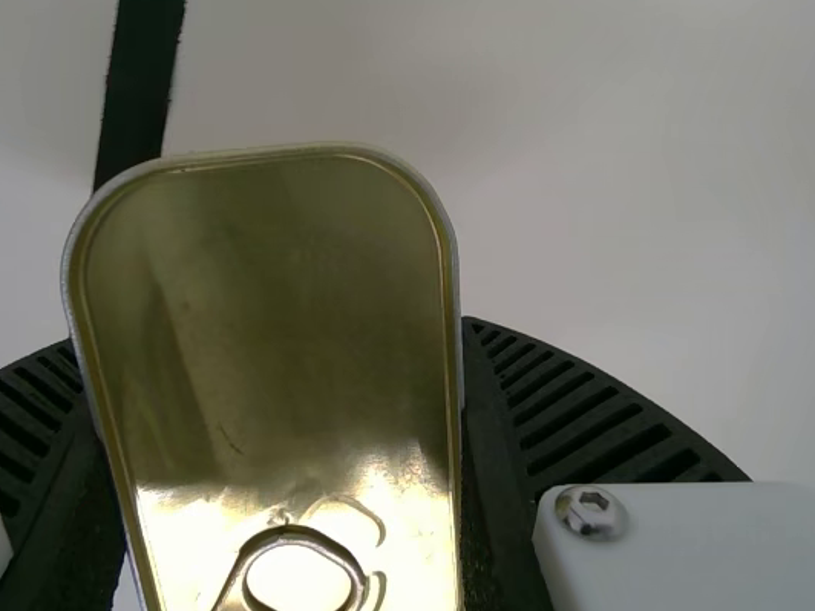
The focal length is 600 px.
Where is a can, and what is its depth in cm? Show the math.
Location: (261, 296)
Edges: (94, 415), (460, 400)
Size in the image = √((460 - 94)² + (415 - 400)²) = 366 px
Real size ≈ 5.5 cm
Distance = focal length · real size / size in the image = 600 · 5.5 / 366 = 9.0 cm
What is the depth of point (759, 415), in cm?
23.0
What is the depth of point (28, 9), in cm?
17.1
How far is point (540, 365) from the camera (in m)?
0.099
